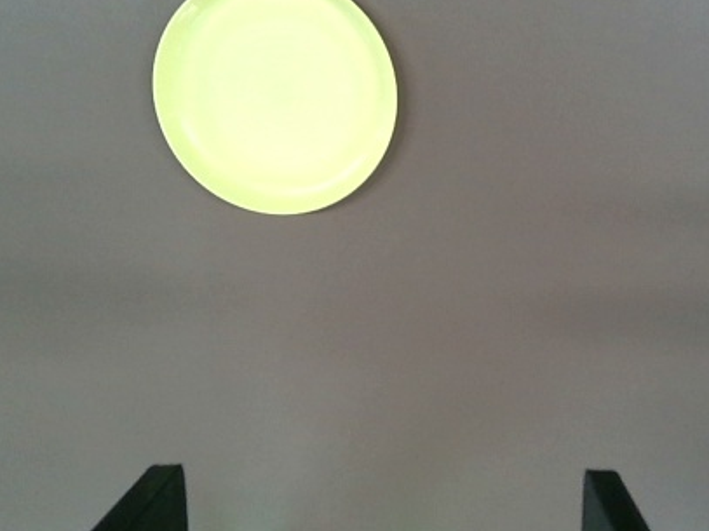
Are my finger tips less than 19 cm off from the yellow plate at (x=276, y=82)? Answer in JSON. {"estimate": false}
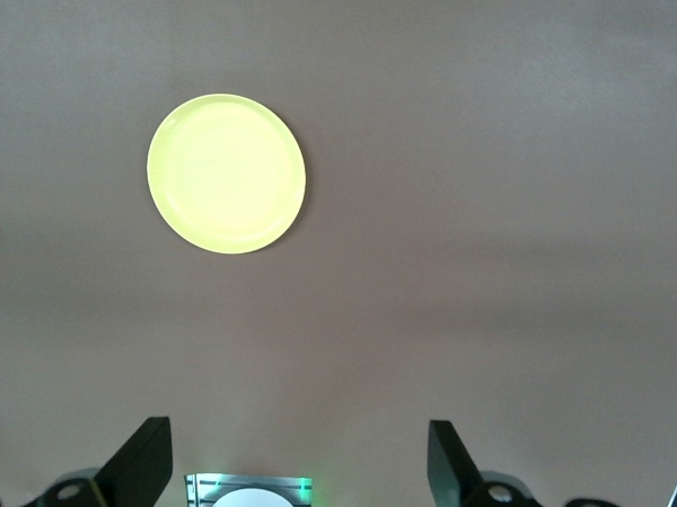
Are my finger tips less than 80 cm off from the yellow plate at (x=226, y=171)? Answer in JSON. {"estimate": true}
